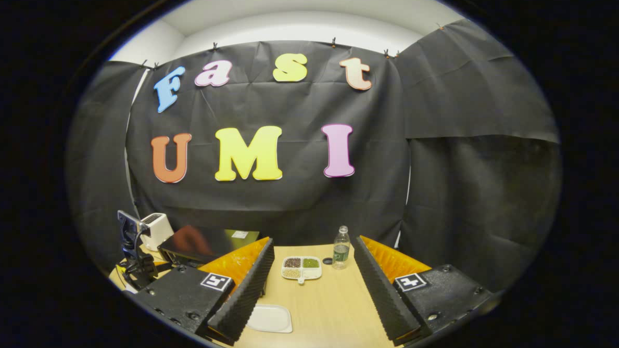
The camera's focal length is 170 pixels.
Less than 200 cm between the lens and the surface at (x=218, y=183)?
Yes.
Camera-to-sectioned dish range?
57.8 cm.
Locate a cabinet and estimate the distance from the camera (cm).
Not in this picture.
